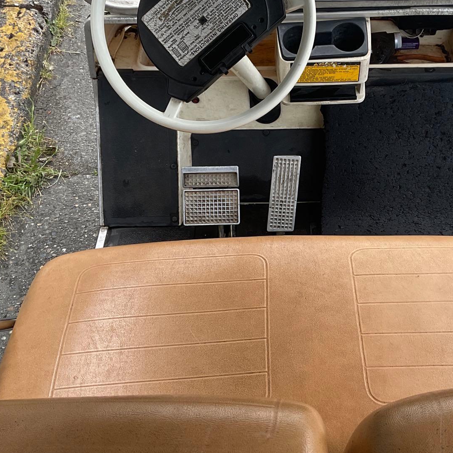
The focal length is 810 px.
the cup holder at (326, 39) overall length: 0.18 meters.
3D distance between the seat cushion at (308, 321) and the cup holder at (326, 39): 0.63 meters.
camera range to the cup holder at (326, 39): 1.72 meters.
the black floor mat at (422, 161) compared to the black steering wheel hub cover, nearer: The black steering wheel hub cover.
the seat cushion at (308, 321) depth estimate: 1.41 meters.
